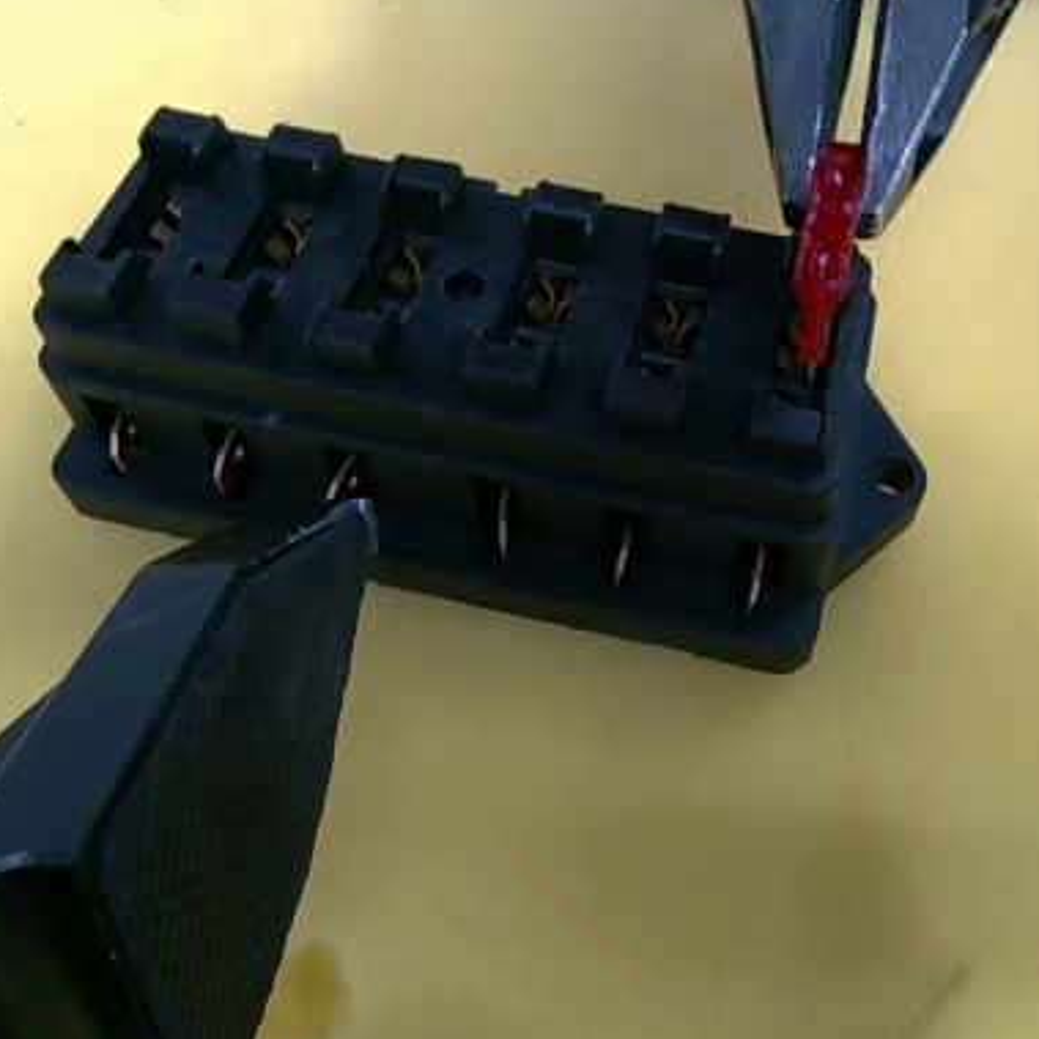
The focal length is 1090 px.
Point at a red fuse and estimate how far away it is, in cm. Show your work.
Pixel: (826, 286)
Edges: (811, 366), (837, 143)
Span in pixels = √((837 - 811)² + (366 - 143)²) = 225 px
Physical span ≈ 2.3 cm
Distance = focal length · physical span / span in pixels = 1090 · 2.3 / 225 = 11.1 cm
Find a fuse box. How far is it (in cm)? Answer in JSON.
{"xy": [461, 387], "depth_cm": 11.5}
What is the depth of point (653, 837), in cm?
11.6
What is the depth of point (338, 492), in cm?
12.7
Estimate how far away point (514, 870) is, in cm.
11.3
